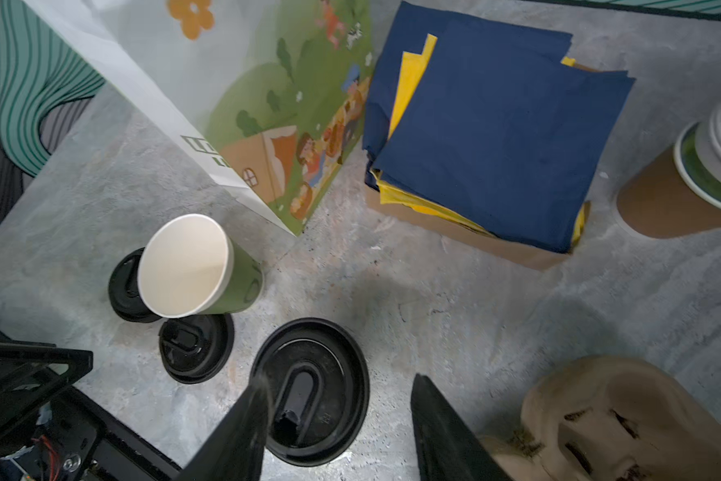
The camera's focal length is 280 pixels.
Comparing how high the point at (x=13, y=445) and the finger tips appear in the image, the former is lower.
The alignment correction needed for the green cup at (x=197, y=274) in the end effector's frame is 137 mm to the left and 70 mm down.
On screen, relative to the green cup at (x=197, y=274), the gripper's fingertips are lower.
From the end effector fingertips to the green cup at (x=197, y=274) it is 228 mm.
